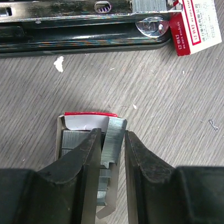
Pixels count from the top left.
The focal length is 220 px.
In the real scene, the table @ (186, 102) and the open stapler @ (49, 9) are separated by 4.8in, point to point.
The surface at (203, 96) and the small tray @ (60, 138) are 4.7in apart.
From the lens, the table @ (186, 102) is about 6.9in away.
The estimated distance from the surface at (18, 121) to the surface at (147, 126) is 3.7in.
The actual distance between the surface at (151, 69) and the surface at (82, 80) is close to 2.1in.
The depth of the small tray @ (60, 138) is 5.9in.
